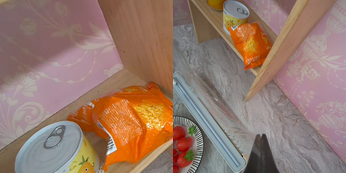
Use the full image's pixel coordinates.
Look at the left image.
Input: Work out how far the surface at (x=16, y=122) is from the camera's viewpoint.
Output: 17.9 inches
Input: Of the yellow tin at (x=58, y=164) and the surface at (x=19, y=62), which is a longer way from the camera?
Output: The surface at (x=19, y=62)
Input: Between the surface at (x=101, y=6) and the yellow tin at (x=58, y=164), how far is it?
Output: 9.6 inches
